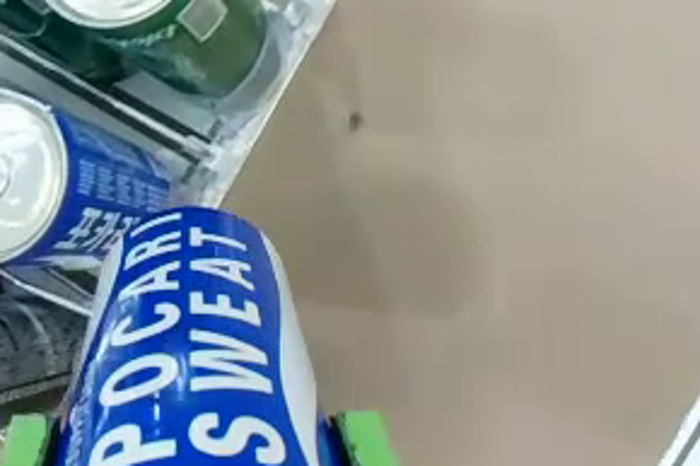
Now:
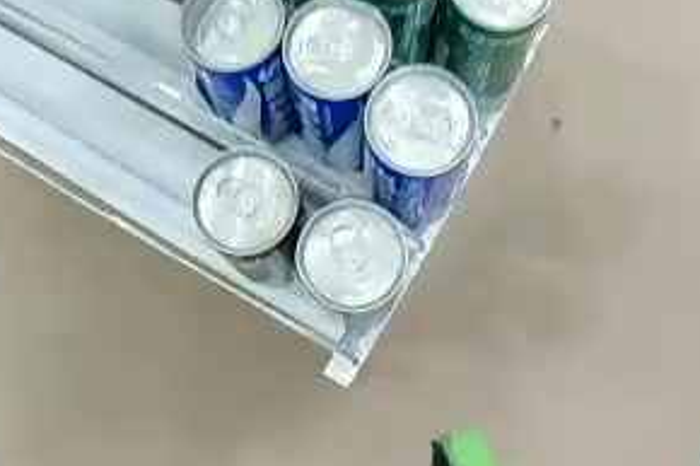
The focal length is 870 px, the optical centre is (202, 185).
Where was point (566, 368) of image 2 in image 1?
out of view
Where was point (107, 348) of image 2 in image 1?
out of view
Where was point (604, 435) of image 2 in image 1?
out of view
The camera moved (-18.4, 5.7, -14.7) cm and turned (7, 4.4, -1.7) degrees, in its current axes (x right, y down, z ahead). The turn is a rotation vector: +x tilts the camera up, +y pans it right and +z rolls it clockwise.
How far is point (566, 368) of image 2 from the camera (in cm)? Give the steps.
Match in image 1: out of view, so can't triangulate
Depth by eye: about 48.3 cm
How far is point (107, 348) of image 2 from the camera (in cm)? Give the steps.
Match in image 1: out of view, so can't triangulate
Depth by eye: about 53.4 cm
